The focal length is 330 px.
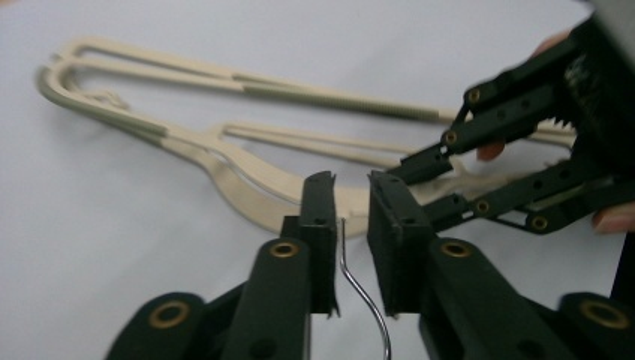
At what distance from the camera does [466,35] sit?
1.051 ft

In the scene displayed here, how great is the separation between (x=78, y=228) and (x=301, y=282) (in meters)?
0.18

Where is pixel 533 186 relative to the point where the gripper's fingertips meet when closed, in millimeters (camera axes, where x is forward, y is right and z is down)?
(24, 83, -5)

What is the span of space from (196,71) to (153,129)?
0.219 ft

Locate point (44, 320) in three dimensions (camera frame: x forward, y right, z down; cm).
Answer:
(16.2, -13.8, 7.0)

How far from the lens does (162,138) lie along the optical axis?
22.1 centimetres

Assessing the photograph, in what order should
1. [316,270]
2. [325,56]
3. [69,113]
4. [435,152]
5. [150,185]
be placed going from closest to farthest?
[316,270], [435,152], [150,185], [69,113], [325,56]

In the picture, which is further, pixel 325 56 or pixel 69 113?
pixel 325 56

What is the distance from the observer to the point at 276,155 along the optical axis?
22.6cm

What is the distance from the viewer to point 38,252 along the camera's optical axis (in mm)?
178

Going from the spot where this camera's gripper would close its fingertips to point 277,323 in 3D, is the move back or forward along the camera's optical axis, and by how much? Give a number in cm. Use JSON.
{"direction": "back", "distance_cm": 6.1}

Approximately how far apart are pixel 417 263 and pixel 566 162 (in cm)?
10.1

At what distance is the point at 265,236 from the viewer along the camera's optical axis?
196mm

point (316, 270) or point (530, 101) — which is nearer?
point (316, 270)

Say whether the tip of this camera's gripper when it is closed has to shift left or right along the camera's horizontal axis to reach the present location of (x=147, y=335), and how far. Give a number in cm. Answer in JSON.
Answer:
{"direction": "left", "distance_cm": 3.8}

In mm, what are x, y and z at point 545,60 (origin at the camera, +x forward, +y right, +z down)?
(142, 100, -52)

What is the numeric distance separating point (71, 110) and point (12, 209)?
7.8cm

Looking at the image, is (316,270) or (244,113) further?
(244,113)

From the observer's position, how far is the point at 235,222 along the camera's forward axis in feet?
0.65

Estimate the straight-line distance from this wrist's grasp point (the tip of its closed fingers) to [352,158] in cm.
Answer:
11.9

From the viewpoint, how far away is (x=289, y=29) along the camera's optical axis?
30.0cm

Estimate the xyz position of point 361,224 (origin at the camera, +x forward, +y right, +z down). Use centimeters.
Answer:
(20.0, 2.7, 2.7)

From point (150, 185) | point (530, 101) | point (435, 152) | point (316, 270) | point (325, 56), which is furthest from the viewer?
point (325, 56)

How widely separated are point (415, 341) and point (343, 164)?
0.12m

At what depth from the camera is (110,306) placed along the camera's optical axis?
0.17 metres

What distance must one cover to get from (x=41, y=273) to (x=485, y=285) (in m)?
0.21

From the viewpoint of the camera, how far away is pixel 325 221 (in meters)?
0.08
